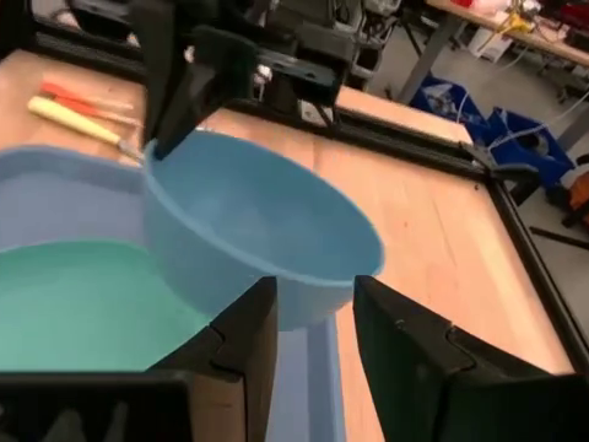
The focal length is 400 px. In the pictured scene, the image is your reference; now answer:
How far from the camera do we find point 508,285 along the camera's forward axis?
508 millimetres

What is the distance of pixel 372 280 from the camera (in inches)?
4.00

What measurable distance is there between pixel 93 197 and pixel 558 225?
266.2 centimetres

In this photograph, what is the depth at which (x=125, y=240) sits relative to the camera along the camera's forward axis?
0.362 metres

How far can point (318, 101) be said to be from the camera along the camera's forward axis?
264 mm

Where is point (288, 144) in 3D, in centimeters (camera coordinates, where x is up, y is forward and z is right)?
(10.8, 55.7, -0.8)

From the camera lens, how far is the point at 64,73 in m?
0.502

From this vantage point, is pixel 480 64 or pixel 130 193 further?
pixel 480 64

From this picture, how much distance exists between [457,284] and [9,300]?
17.78 inches

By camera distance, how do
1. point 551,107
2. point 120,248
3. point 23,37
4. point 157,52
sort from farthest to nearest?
point 551,107
point 23,37
point 120,248
point 157,52

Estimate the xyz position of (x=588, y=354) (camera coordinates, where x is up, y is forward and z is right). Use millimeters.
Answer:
(-146, 444, 323)

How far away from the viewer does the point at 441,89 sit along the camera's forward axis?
105.96 inches

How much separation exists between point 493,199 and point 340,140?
0.857ft

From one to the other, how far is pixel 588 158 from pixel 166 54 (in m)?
2.831

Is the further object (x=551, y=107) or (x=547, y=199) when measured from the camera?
(x=551, y=107)

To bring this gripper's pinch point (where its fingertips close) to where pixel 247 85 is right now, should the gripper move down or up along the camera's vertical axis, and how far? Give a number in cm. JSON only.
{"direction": "up", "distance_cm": 10.3}

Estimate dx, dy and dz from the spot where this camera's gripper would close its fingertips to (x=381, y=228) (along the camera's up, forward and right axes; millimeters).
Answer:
(9, 389, 102)

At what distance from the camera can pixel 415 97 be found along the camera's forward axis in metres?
2.625

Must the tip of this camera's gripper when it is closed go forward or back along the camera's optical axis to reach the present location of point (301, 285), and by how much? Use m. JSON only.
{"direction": "forward", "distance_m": 0.063}

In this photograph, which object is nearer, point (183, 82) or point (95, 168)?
point (183, 82)

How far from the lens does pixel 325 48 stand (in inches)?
8.62

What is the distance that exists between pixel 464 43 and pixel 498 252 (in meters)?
4.232

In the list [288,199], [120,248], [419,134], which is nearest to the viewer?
[288,199]

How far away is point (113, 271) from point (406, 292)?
30.2 centimetres

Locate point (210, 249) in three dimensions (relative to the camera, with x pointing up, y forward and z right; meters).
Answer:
(-0.013, 0.171, -0.037)

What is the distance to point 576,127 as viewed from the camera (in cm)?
270.9

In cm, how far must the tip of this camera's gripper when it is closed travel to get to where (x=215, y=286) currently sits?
8.3
